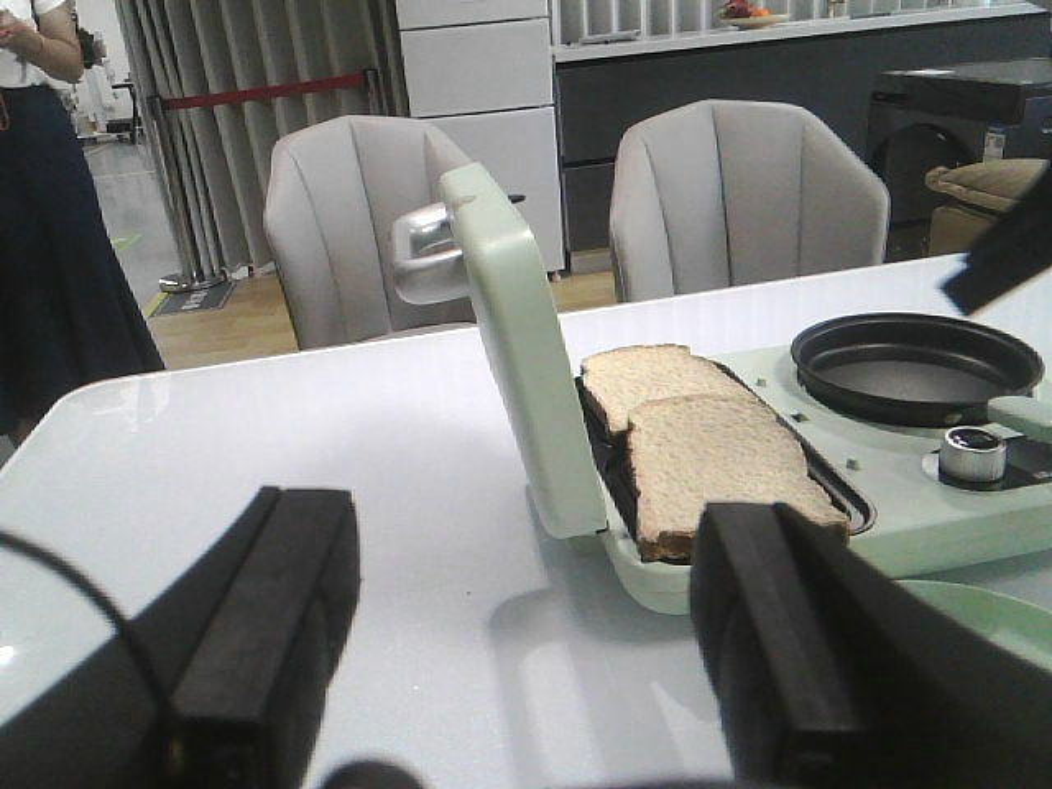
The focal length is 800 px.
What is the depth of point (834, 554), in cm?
9.3
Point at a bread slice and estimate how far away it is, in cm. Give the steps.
Location: (699, 451)
Opposite edges: (635, 485), (806, 460)
Size in the image = √((806 − 635)² + (485 − 460)²) = 173 px
Actual size ≈ 10.1 cm
Distance from the camera = focal length × actual size / size in the image = 800 × 10.1 / 173 = 46.7 cm
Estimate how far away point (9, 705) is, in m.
0.452
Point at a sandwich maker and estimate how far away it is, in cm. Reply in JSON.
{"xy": [918, 521], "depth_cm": 44.0}
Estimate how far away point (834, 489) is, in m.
0.475
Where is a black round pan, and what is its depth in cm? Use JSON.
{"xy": [893, 369], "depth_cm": 62.4}
